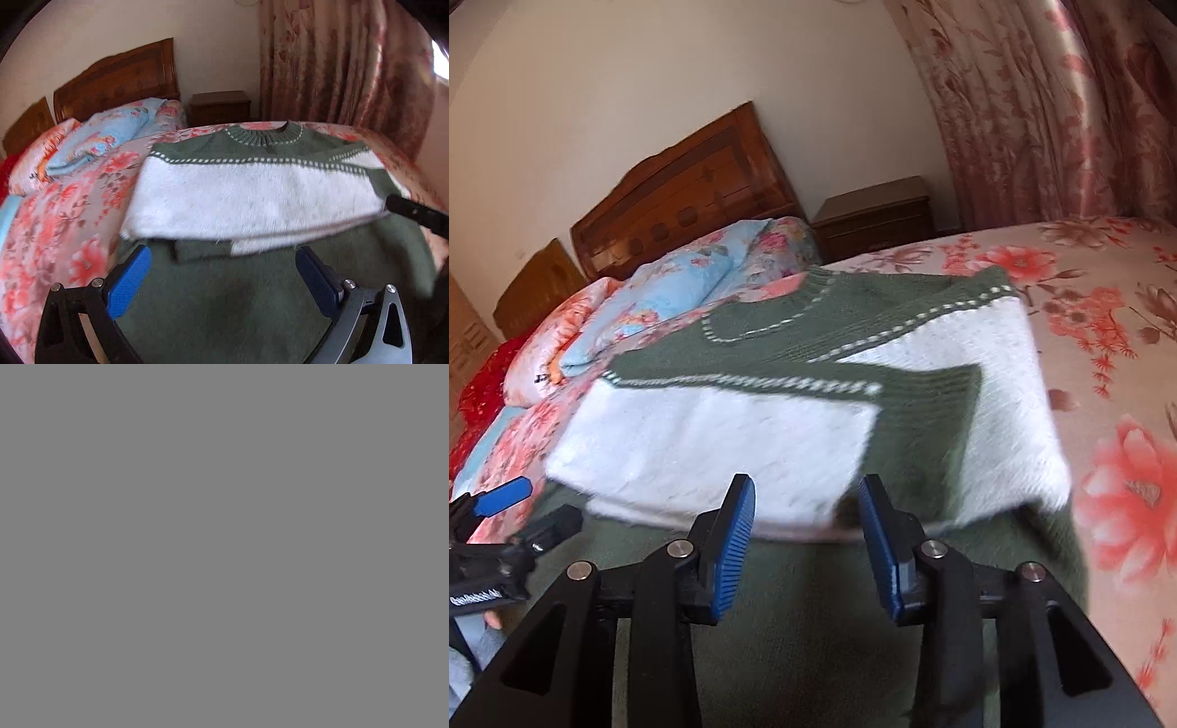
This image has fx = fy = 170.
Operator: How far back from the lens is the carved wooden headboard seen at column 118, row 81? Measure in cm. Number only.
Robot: 106.3
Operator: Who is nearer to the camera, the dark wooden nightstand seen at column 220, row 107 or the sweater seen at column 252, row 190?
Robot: sweater
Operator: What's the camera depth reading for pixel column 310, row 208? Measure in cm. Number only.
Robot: 16.3
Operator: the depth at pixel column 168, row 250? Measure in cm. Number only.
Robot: 15.4
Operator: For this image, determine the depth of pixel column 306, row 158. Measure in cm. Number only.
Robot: 21.8
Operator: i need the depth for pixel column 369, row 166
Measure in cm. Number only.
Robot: 20.7
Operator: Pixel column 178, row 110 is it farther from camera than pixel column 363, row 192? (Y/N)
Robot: Y
